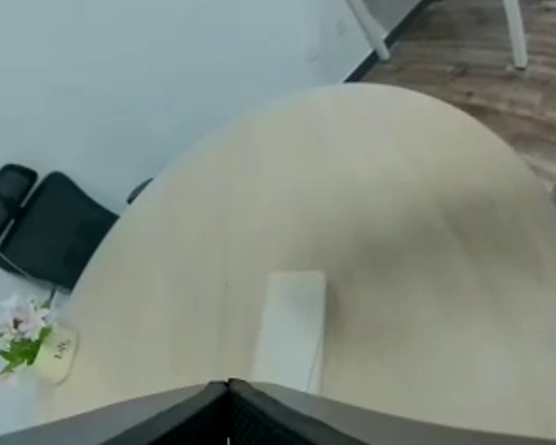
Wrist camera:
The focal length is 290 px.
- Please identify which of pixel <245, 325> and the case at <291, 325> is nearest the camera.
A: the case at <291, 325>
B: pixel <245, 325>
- A: the case at <291, 325>
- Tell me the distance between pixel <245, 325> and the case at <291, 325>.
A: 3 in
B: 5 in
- A: 3 in
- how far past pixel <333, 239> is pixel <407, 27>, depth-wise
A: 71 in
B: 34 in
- A: 71 in
